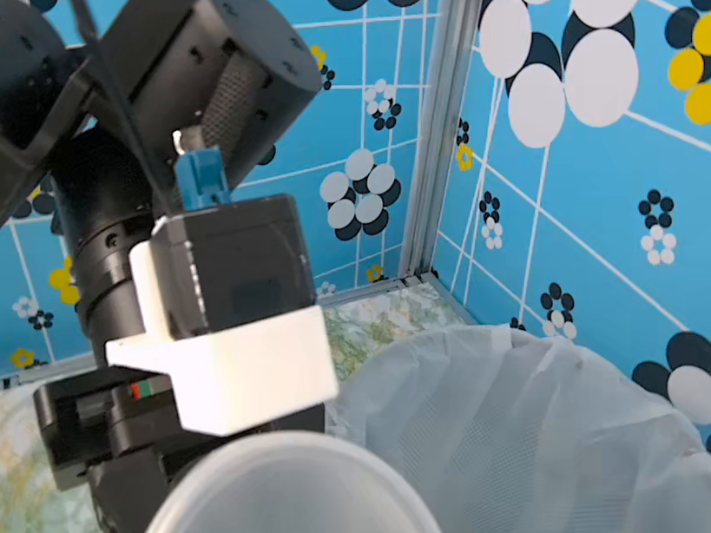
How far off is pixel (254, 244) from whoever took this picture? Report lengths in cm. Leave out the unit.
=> 12.2
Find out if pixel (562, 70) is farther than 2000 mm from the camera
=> Nope
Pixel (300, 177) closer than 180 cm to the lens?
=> Yep
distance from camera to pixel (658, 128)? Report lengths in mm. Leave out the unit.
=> 617
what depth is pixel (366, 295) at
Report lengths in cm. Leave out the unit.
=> 95.3
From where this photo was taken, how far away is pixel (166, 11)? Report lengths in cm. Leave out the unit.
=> 18.6
